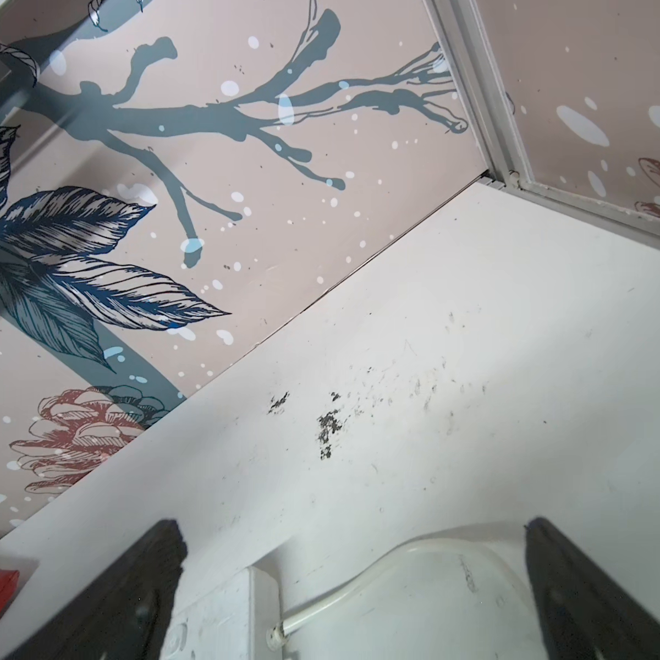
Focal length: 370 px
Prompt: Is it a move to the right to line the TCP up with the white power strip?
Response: Nope

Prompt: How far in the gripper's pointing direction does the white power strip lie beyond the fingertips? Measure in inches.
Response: 2.4 inches

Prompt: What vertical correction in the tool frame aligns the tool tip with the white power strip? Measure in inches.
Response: 6.5 inches down

